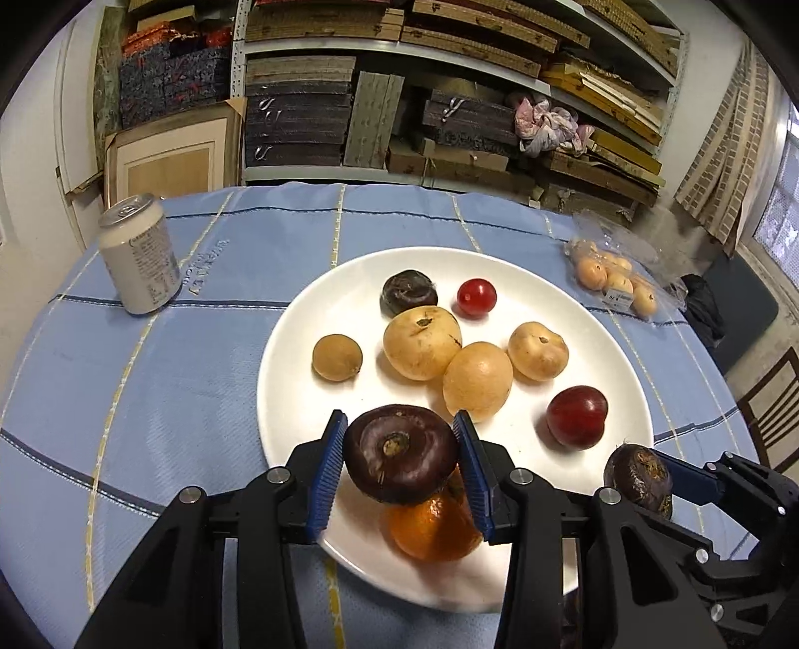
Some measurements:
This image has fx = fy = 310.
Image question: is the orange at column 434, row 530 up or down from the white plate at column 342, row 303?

down

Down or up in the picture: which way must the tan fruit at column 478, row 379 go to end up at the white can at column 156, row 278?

up

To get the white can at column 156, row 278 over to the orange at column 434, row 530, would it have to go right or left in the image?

right

